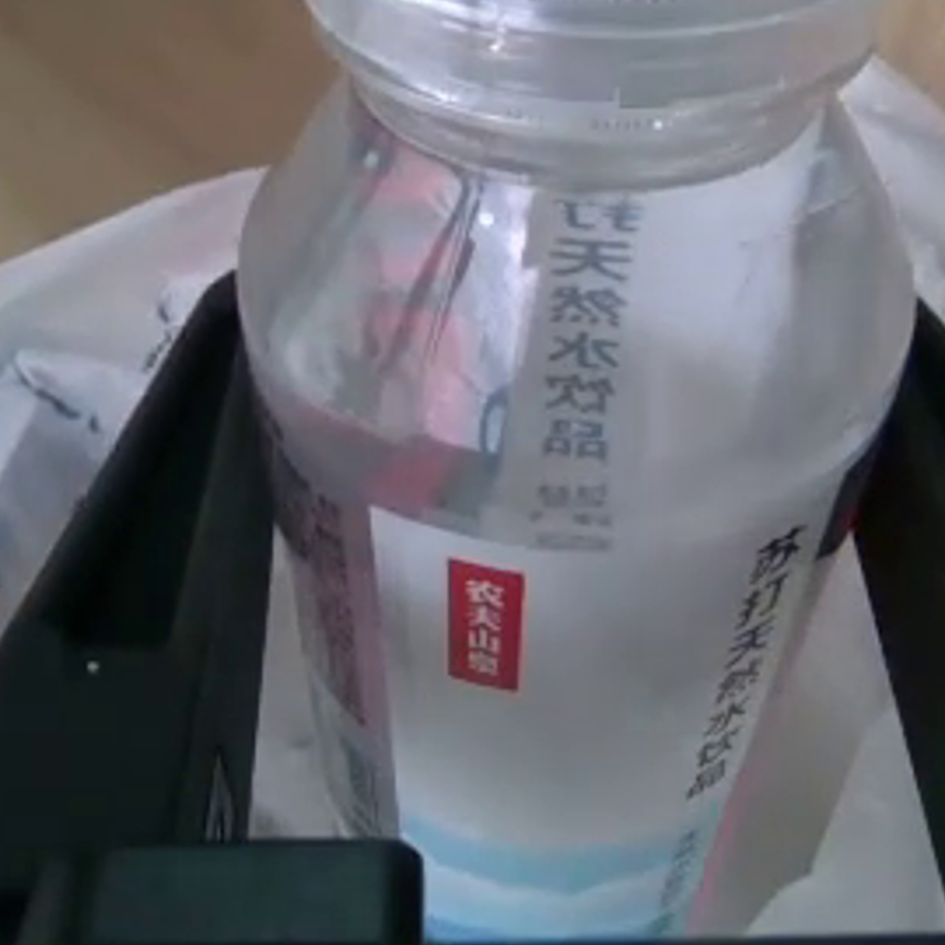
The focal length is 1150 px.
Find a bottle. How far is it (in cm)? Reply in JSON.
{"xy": [579, 271], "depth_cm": 7.5}
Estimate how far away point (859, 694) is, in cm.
22.7
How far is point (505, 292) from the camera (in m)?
0.077
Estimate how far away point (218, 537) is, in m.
0.088
